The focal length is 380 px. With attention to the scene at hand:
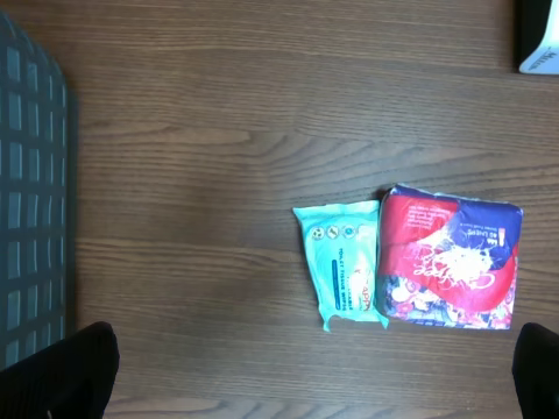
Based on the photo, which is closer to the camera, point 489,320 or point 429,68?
point 489,320

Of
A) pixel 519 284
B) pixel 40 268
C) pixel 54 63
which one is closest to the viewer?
pixel 40 268

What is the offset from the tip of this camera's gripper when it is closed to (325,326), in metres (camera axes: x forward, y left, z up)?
(0.294, -0.042, -0.087)

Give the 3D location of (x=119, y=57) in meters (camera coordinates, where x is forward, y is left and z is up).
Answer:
(0.412, 0.168, 0.160)

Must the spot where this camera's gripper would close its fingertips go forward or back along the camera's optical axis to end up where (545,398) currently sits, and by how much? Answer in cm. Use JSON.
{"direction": "back", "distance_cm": 2.5}

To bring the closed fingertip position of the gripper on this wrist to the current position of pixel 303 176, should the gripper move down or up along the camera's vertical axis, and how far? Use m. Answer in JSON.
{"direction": "up", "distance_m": 0.069}

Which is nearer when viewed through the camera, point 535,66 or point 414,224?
point 414,224

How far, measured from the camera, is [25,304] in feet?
0.986

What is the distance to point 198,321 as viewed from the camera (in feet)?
1.323

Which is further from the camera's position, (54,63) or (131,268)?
(131,268)

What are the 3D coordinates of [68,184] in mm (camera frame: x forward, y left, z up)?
(385, 205, 24)

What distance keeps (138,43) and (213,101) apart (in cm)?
10.1

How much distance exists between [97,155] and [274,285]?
230 mm

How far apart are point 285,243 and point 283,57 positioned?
199 millimetres

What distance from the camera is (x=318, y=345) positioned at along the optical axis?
398 millimetres

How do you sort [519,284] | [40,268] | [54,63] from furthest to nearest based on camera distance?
[519,284], [54,63], [40,268]

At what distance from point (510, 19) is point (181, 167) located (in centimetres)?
39.6

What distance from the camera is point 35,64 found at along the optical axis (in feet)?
1.058

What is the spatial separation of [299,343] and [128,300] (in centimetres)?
18.5

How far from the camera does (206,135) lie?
0.407 metres

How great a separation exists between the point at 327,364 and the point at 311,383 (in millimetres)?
26

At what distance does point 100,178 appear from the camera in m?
0.410

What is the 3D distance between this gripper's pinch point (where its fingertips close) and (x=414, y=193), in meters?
0.289

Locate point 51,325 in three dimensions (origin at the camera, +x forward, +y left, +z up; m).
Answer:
(0.346, 0.199, -0.102)

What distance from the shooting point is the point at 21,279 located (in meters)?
0.298

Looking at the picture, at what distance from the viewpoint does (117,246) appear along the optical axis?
16.06 inches

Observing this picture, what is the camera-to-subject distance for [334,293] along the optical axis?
0.366 metres
